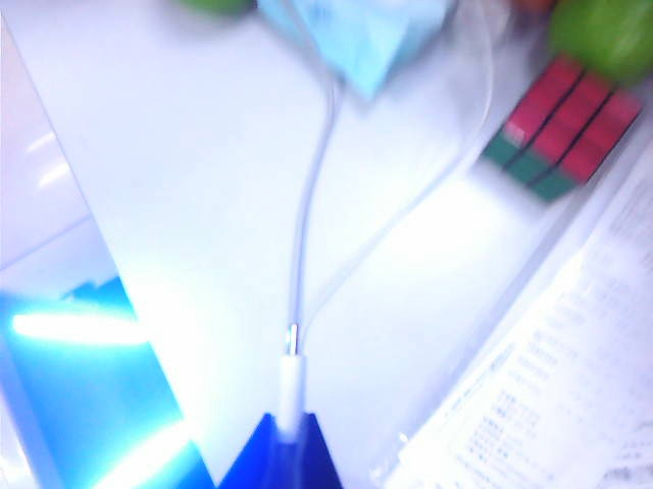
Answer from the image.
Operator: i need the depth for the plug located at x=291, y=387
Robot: Roughly 9.9 centimetres from the viewpoint.
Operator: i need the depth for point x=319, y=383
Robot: Roughly 31.9 centimetres from the viewpoint.
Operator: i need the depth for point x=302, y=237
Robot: Roughly 33.9 centimetres from the viewpoint.
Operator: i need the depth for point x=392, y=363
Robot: Roughly 31.5 centimetres from the viewpoint.
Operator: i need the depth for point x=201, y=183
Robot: Roughly 35.8 centimetres from the viewpoint.
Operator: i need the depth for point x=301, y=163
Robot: Roughly 35.2 centimetres from the viewpoint.
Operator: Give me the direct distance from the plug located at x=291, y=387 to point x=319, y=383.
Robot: approx 22.9 centimetres
